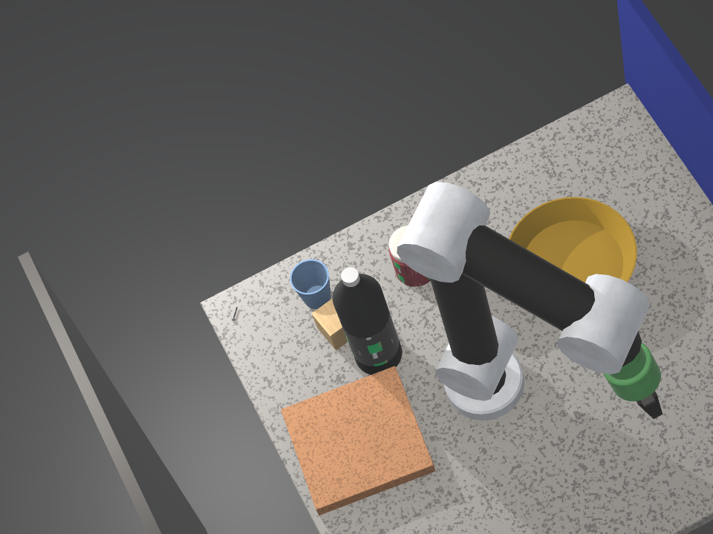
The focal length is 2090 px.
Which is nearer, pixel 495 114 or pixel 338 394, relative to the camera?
pixel 338 394

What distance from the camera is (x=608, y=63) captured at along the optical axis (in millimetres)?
5138

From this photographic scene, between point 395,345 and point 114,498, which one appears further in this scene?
point 114,498

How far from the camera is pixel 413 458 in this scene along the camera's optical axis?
3687mm

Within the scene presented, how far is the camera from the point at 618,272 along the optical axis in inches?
150.43

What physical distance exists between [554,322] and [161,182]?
2.112 metres

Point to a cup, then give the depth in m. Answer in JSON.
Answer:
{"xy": [311, 282], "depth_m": 3.905}

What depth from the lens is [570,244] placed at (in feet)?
12.681

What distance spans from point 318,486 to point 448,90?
1.726 metres

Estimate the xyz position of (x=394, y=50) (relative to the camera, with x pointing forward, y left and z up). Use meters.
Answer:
(5.264, -0.094, 0.547)

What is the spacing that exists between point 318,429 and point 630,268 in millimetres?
635

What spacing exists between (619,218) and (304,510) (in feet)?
4.075

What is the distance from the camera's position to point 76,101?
210.83 inches

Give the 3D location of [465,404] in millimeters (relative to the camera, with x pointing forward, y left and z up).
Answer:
(3713, -193, -245)

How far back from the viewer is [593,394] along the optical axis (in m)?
3.719

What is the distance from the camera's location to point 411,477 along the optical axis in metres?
3.687

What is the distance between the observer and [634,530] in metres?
3.586

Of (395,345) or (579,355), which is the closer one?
(579,355)
